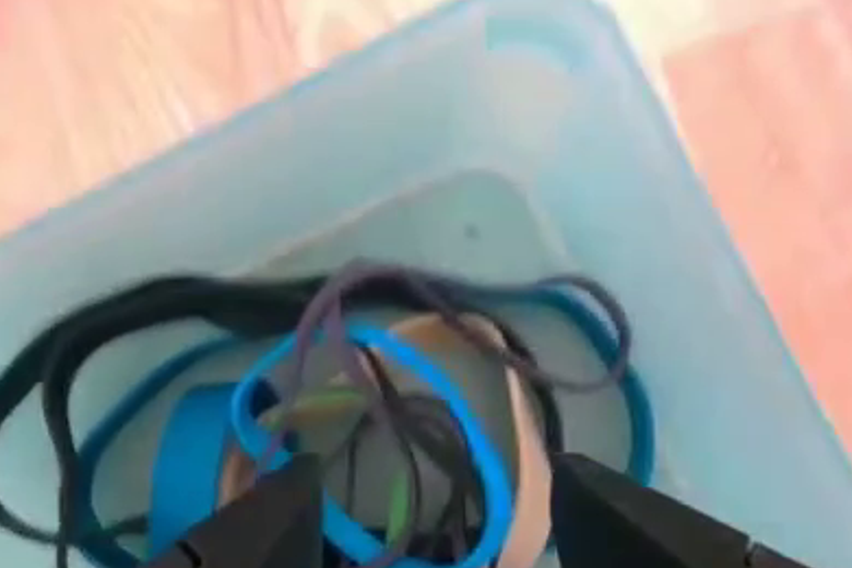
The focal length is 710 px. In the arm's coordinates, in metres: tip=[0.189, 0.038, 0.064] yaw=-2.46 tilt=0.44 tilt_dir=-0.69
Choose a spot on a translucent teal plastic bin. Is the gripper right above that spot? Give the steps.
Translucent teal plastic bin: pixel (472, 151)
Going straight down, the gripper lands at: (438, 458)
Gap right in the image: about 0.009 m
Gap up in the image: about 0.080 m
Image right, in the arm's axes = (cos(yaw), sin(yaw)) = (cos(-2.46), sin(-2.46)) = (-0.777, -0.630)
Image up, in the arm's axes = (-sin(yaw), cos(yaw)) = (0.630, -0.777)
Move = gap right * image right + gap up * image up = 0.009 * (-0.777, -0.630) + 0.080 * (0.630, -0.777) = (0.043, -0.068) m
Goal = tip + move = (0.189, 0.038) + (0.043, -0.068) = (0.232, -0.030) m
Length of the move = sqrt(0.043^2 + (-0.068)^2) = 0.080 m
Lined up (within 0.02 m)? 0.080 >= 0.02, so no
